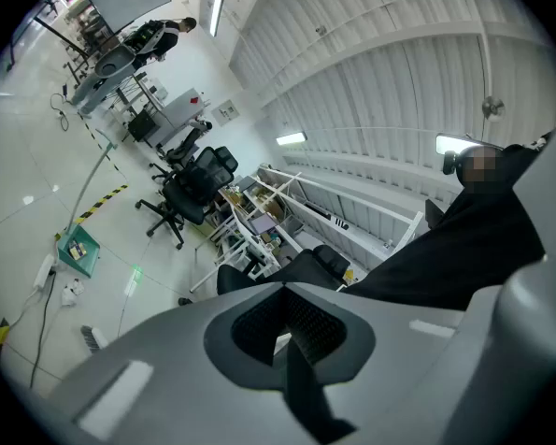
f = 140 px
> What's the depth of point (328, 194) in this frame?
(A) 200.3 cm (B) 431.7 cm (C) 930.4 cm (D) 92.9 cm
A
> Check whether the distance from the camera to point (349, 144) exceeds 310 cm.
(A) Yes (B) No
B
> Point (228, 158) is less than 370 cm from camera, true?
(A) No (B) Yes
B
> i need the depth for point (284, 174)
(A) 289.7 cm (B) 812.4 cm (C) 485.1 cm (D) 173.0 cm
A
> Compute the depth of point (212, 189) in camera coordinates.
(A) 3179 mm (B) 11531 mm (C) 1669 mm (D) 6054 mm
C
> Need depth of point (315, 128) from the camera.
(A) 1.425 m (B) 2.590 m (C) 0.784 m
B
